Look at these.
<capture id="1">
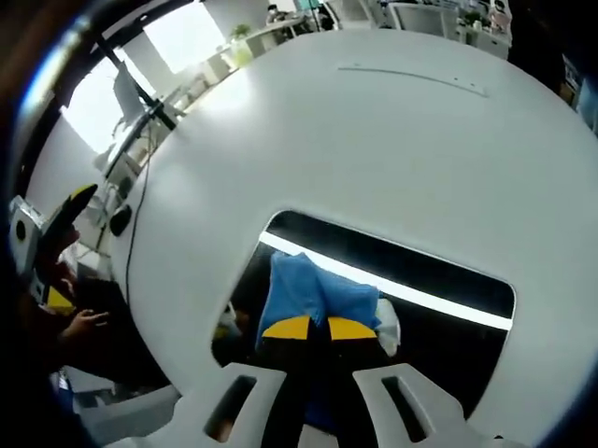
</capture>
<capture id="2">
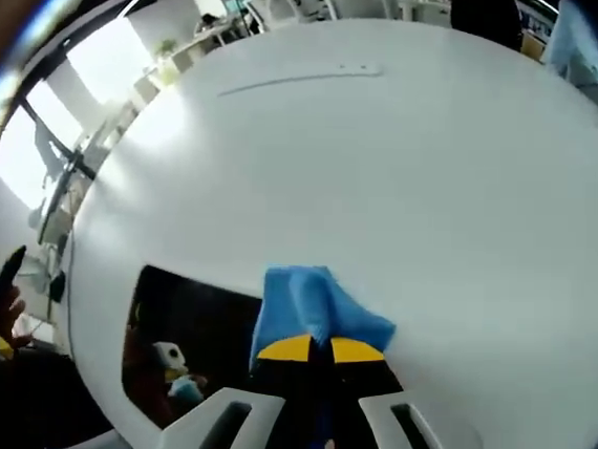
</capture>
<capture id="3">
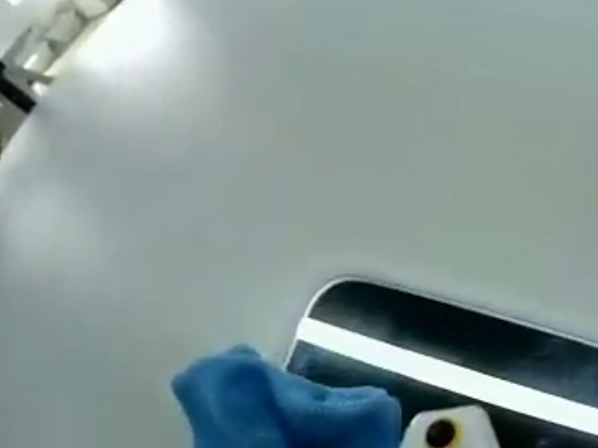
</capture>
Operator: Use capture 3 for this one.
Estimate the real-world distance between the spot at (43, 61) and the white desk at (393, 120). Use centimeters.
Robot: 496.3 centimeters
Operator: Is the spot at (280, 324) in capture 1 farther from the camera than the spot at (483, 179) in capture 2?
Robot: no
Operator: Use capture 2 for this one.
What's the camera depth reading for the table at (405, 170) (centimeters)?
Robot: 17.4 centimeters
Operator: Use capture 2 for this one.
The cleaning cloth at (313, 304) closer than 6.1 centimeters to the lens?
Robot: no
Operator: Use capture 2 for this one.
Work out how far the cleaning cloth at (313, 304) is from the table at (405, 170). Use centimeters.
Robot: 13.8 centimeters
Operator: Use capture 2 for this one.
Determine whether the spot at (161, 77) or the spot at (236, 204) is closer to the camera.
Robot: the spot at (236, 204)
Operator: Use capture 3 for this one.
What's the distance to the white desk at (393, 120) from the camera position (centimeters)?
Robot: 19.3 centimeters
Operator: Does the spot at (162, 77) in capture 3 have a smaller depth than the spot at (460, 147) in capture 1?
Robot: no
